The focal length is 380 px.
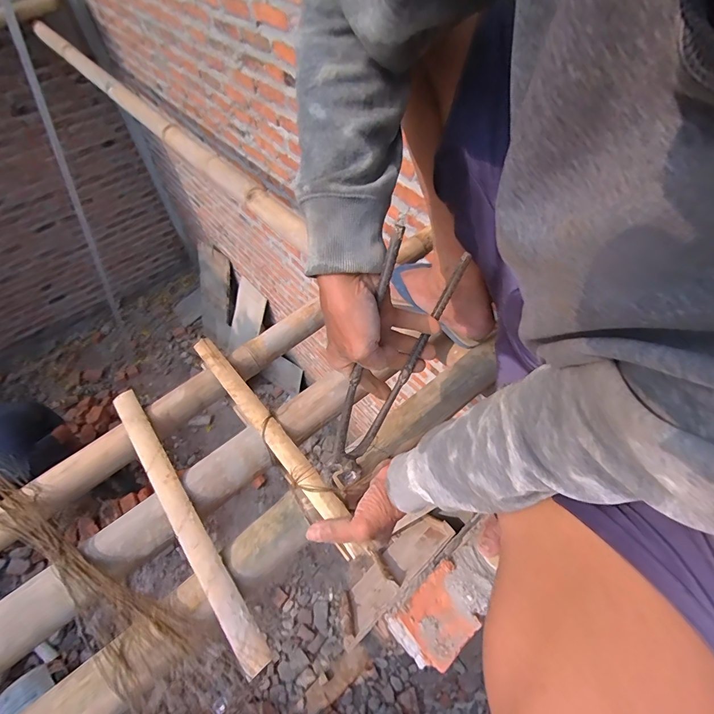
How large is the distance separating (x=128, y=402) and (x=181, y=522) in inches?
8.09

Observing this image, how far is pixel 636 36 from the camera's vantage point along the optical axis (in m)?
0.157

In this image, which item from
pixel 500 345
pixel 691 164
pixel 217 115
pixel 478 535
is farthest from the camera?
pixel 217 115

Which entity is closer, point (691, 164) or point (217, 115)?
point (691, 164)

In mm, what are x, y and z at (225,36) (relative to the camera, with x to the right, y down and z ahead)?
(-435, -1059, 1272)

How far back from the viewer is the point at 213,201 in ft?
8.530

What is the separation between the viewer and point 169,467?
49.4cm

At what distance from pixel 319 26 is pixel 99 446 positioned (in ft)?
1.829

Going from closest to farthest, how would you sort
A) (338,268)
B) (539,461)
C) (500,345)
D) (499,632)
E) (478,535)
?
(499,632)
(539,461)
(338,268)
(500,345)
(478,535)

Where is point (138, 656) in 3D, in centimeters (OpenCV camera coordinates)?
(-21.8, 29.9, 38.5)

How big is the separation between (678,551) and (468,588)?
14.16 inches

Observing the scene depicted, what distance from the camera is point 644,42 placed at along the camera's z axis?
15.7cm

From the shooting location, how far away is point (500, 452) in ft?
0.977

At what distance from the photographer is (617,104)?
6.75 inches

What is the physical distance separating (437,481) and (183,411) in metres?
0.397

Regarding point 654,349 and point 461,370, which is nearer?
point 654,349

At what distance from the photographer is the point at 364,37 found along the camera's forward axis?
0.277m

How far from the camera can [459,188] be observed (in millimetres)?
440

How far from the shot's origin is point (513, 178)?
21.6cm

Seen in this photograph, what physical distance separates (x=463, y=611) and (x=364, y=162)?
55.3cm

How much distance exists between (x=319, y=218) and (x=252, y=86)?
130.5cm

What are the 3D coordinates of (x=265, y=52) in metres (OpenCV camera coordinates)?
(-0.274, -0.914, 1.154)

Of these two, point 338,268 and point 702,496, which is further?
point 338,268
